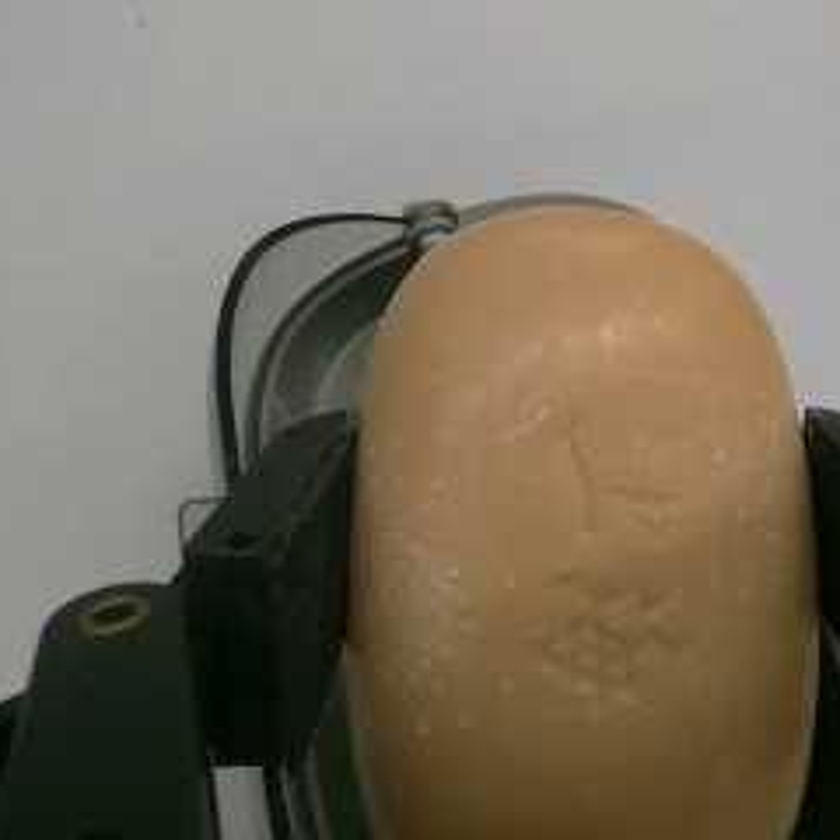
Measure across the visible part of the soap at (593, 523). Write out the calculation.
Actual span: about 5.2 cm
Opposite edges: (355, 523), (810, 523)
Apparent span = 810 - 355 = 455 px
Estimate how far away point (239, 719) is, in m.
0.070
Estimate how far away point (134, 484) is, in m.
0.159
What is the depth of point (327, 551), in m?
0.081
